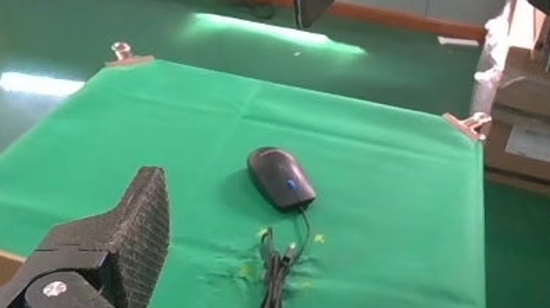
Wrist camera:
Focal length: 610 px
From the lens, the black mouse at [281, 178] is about 72.8 cm away.
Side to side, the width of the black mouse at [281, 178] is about 6.0 cm.
